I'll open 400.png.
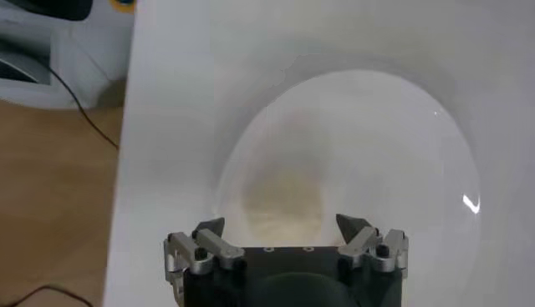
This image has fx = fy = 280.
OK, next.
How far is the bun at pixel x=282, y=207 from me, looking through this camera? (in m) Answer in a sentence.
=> From the viewpoint of this photo, the bun at pixel x=282, y=207 is 0.290 m away.
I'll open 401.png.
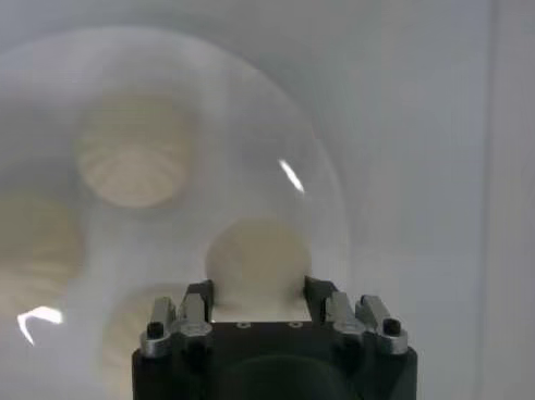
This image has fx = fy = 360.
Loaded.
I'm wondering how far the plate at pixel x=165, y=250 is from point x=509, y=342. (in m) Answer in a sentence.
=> A straight line from point x=509, y=342 to the plate at pixel x=165, y=250 would be 0.387 m long.
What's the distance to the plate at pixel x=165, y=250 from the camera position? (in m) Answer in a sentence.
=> The estimated depth of the plate at pixel x=165, y=250 from the camera is 0.265 m.
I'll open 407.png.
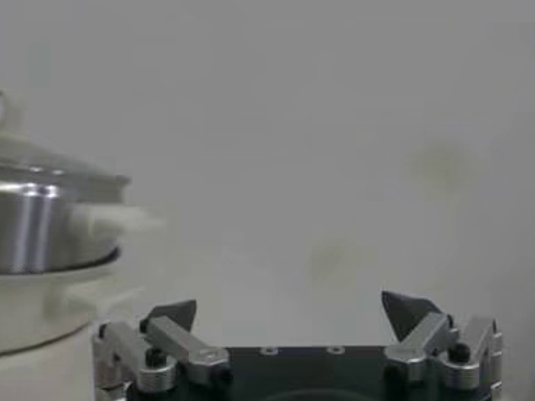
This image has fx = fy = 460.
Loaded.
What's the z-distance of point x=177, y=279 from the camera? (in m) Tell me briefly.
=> Point x=177, y=279 is at a depth of 0.745 m.
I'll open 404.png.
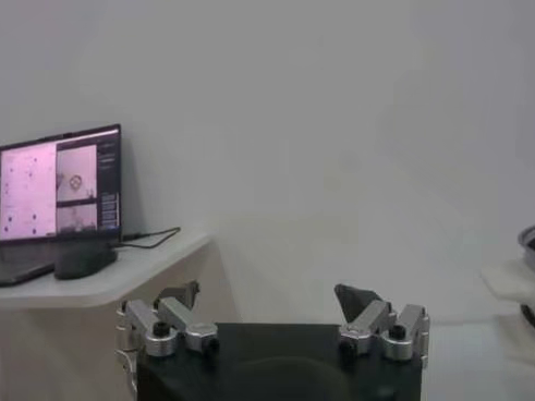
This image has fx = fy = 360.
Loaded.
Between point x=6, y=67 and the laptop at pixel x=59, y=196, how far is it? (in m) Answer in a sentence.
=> The segment joining the laptop at pixel x=59, y=196 and point x=6, y=67 has a length of 0.351 m.
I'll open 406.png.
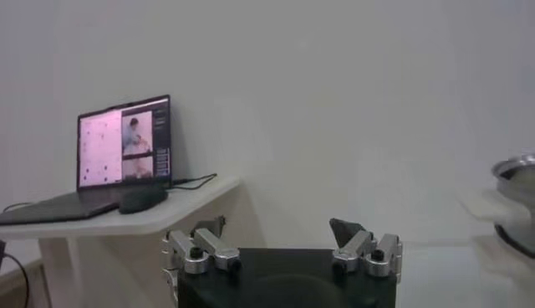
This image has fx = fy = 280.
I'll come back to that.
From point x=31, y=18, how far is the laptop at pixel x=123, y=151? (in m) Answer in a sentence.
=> From point x=31, y=18 to the laptop at pixel x=123, y=151 it is 0.569 m.
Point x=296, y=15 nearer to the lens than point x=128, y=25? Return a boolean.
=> True
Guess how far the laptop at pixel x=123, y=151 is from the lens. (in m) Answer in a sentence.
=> Relative to the camera, the laptop at pixel x=123, y=151 sits at a depth of 0.794 m.
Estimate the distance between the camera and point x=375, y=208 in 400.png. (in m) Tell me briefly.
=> From the lens, point x=375, y=208 in 400.png is about 0.318 m away.
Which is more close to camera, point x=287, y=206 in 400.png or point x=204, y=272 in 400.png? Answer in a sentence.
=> The nearer to the camera, of point x=287, y=206 in 400.png and point x=204, y=272 in 400.png, is point x=204, y=272 in 400.png.
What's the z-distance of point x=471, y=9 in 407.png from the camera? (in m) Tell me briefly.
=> Point x=471, y=9 in 407.png appears at a camera distance of 0.733 m.
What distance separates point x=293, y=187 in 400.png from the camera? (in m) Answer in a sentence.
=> Seen from the camera, point x=293, y=187 in 400.png lies at a depth of 0.292 m.
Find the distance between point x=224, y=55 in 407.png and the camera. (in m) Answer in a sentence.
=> Relative to the camera, point x=224, y=55 in 407.png sits at a depth of 0.742 m.
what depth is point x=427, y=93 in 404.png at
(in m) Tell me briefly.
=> Point x=427, y=93 in 404.png is at a depth of 0.638 m.
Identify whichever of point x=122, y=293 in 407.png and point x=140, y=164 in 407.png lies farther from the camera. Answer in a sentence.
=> Given point x=122, y=293 in 407.png and point x=140, y=164 in 407.png, the farther one from the lens is point x=140, y=164 in 407.png.
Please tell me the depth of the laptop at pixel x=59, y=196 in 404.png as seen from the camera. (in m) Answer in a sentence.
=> The distance from the camera to the laptop at pixel x=59, y=196 in 404.png is 0.782 m.
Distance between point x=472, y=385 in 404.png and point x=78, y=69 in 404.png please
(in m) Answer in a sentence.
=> Point x=472, y=385 in 404.png and point x=78, y=69 in 404.png sit about 0.940 m from each other.
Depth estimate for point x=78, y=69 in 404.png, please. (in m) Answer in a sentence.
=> The distance from the camera to point x=78, y=69 in 404.png is 0.788 m.
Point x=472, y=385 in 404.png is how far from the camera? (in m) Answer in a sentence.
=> The camera sees point x=472, y=385 in 404.png at a depth of 0.497 m.
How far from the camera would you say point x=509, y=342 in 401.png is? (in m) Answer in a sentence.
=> Looking through the camera, point x=509, y=342 in 401.png is about 0.404 m away.
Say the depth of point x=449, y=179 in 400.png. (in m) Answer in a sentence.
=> The picture puts point x=449, y=179 in 400.png at a depth of 0.334 m.
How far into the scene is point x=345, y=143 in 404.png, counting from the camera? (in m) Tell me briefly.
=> Point x=345, y=143 in 404.png is at a depth of 0.678 m.
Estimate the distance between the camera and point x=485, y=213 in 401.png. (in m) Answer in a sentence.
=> The camera sees point x=485, y=213 in 401.png at a depth of 0.391 m.
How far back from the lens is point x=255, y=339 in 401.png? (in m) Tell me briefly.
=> The depth of point x=255, y=339 in 401.png is 0.154 m.
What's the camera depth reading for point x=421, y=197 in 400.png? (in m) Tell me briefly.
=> Measured from the camera, point x=421, y=197 in 400.png is 0.329 m away.
